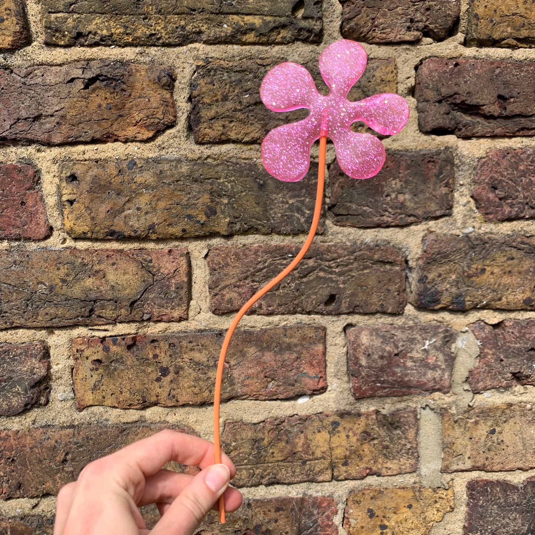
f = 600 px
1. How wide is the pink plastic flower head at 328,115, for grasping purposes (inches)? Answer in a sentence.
The pink plastic flower head at 328,115 has a width of 3.7 inches.
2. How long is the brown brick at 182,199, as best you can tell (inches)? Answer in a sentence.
In real life, the brown brick at 182,199 is about 8.3 inches long.
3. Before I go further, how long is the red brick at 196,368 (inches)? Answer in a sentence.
Along its longest axis, the red brick at 196,368 measures 8.5 inches.
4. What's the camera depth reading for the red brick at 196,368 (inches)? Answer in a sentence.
The distance from the camera to the red brick at 196,368 is 20.3 inches.
